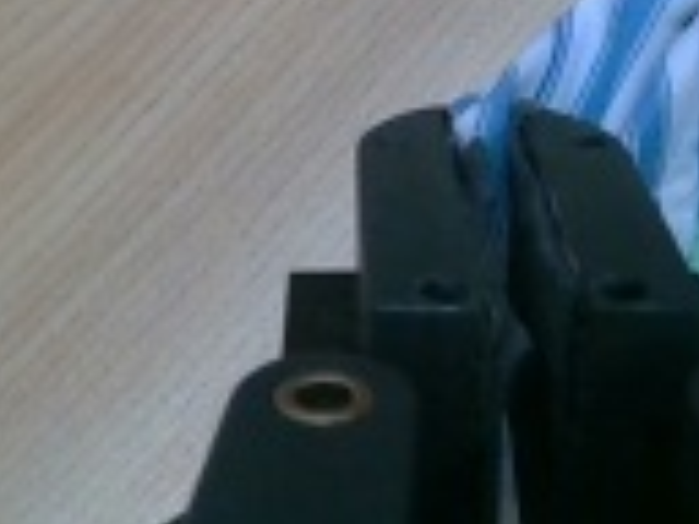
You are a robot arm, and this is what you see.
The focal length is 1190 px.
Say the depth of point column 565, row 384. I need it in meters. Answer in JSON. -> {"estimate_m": 0.077}
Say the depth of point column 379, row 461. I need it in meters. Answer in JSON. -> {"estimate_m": 0.067}
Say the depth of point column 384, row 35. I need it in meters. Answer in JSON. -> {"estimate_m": 0.187}
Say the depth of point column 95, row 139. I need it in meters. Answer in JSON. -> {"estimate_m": 0.182}
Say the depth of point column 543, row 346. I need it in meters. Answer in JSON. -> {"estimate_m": 0.083}
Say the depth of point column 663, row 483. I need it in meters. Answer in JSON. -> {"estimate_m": 0.078}
